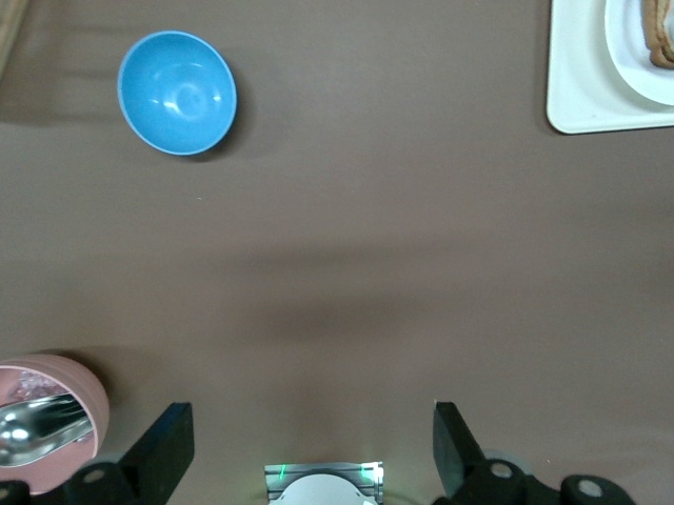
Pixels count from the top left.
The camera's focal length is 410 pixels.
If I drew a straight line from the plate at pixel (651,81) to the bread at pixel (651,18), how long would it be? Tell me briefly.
Roughly 72 mm in a straight line.

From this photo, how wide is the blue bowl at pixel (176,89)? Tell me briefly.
Approximately 131 mm.

